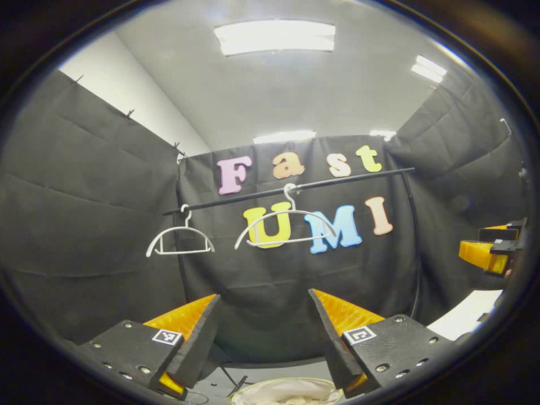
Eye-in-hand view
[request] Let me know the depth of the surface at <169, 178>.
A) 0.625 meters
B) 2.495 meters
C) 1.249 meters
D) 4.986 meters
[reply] C) 1.249 meters
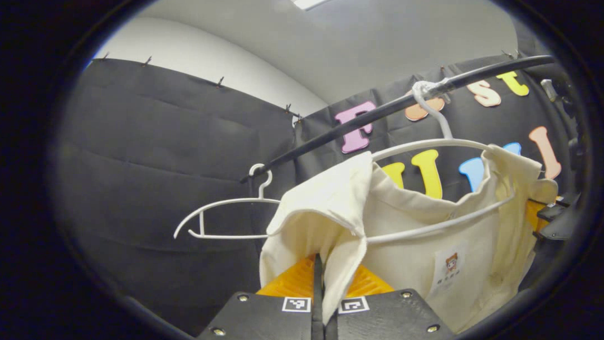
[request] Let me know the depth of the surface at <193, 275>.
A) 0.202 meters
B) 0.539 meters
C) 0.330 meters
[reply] B) 0.539 meters
